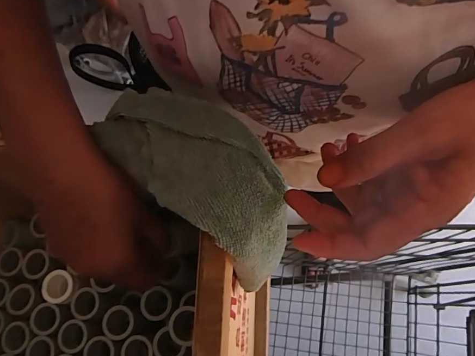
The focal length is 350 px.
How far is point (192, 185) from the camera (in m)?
0.218
